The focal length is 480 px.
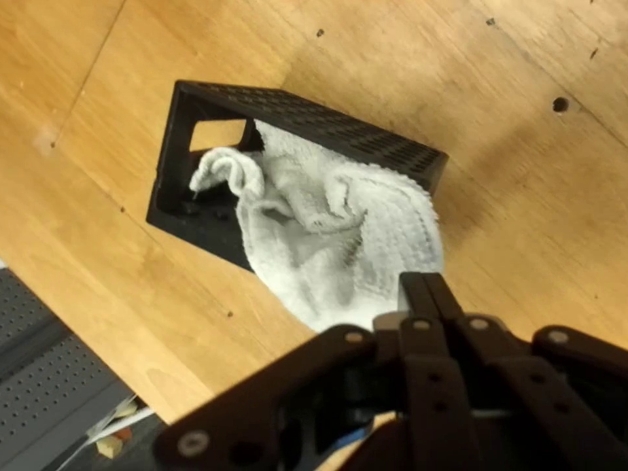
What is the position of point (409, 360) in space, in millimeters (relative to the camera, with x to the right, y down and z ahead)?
(21, 27, 103)

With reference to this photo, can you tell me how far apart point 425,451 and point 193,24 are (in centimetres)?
36.6

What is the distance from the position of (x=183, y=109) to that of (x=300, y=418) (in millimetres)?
188

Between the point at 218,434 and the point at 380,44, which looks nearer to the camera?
the point at 218,434

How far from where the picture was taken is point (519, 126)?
31.0 cm

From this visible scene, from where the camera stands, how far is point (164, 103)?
0.392 meters

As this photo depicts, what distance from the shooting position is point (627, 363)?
106 millimetres

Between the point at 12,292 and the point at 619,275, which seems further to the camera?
the point at 12,292

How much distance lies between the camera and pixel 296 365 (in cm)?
10.9

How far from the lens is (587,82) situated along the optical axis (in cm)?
29.1

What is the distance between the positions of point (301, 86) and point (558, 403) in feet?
0.997

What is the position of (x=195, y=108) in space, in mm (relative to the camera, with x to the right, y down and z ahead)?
(-61, -66, 252)

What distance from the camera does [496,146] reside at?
0.318 meters

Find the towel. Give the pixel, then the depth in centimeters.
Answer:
[319, 261], 22.6 centimeters

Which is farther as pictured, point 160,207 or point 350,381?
point 160,207

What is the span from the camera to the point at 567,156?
0.305 metres

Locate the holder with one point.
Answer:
(335, 124)

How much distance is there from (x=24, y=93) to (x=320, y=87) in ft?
0.899

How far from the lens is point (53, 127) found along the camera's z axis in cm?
43.4
